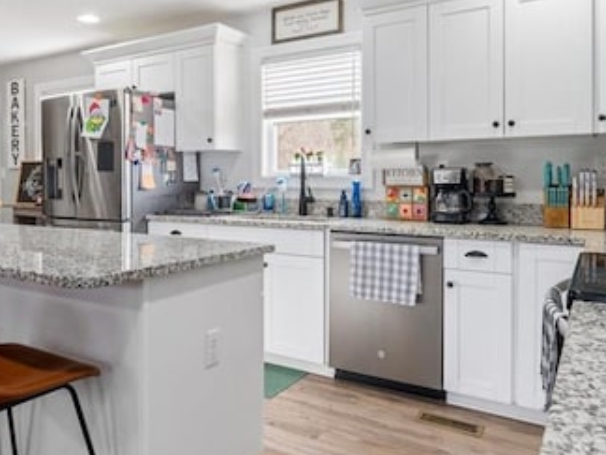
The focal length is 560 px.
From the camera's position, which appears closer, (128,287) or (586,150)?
(128,287)

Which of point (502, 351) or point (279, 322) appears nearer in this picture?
point (502, 351)

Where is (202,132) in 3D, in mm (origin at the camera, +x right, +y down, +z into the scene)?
(-783, -741, 4180)

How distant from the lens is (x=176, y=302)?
1.74 m

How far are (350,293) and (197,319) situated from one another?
1.56 m

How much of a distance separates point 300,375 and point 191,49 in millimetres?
2491

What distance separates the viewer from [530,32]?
10.0ft

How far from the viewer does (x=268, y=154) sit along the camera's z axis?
4298mm

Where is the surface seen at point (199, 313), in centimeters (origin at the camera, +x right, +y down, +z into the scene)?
(-35, 28, 184)

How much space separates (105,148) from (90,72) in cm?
171

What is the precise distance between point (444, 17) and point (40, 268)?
2.67 metres

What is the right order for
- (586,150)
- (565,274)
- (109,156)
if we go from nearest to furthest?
(565,274) < (586,150) < (109,156)

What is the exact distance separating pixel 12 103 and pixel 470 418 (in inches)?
215

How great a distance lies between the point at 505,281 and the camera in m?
2.93

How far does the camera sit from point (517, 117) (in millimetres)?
3139

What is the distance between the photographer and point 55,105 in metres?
4.37

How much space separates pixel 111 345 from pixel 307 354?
192 cm

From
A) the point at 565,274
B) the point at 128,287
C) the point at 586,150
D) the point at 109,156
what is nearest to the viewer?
the point at 128,287

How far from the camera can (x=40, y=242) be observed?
220 cm

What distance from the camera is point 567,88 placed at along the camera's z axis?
3007 millimetres

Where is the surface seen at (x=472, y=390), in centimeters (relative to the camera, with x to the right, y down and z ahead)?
(83, 81, 308)

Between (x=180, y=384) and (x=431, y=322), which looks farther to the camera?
(x=431, y=322)

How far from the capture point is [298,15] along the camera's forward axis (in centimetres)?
401
